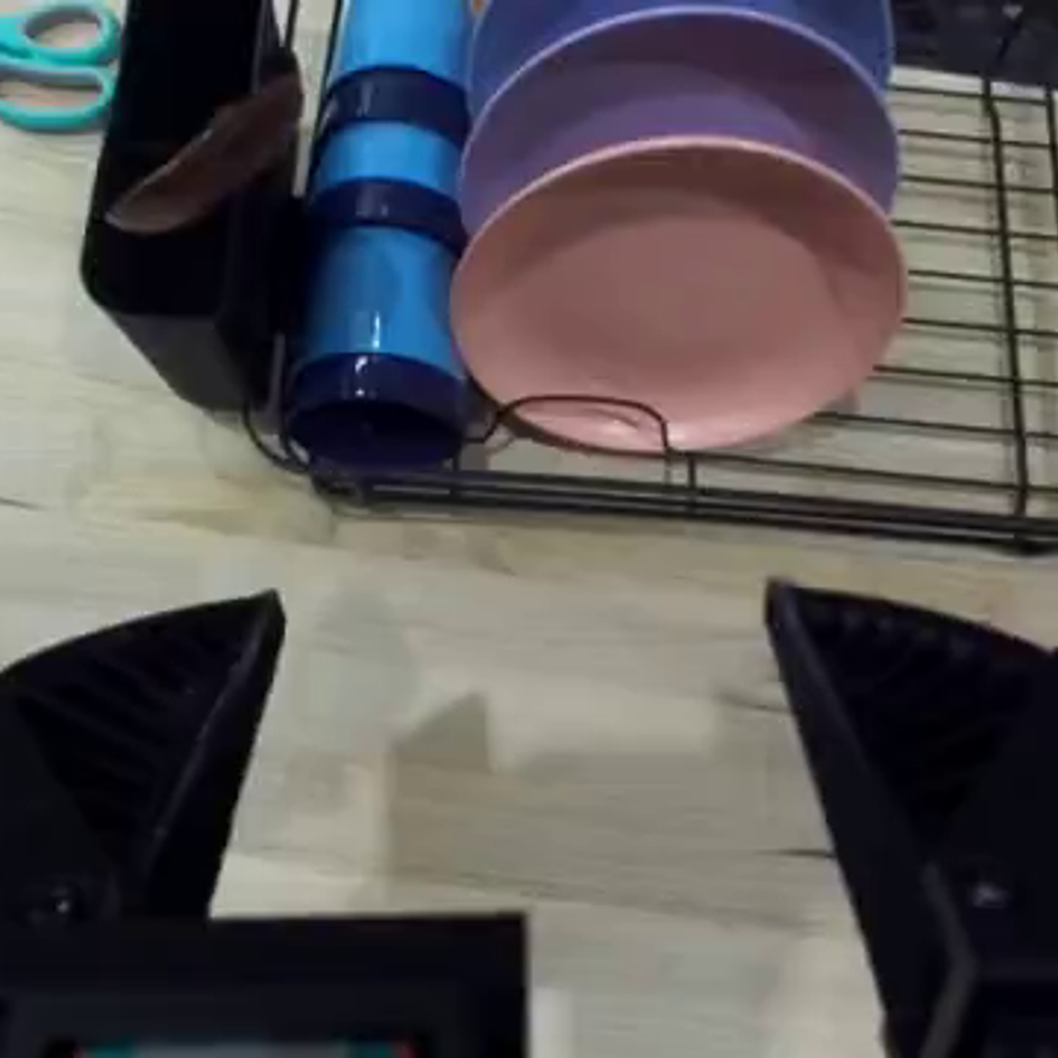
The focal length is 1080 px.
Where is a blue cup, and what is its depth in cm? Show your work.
Position in the image: (389, 327)
Endpoints: (379, 227), (379, 465)
Apparent size = 465 − 227 = 238 px
Physical size ≈ 10.3 cm
Depth = focal length × physical size / apparent size = 1080 × 10.3 / 238 = 46.7 cm
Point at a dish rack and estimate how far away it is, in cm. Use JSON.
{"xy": [988, 445], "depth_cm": 53.7}
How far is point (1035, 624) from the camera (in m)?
0.511
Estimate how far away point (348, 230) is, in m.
0.449
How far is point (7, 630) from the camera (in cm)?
47.3
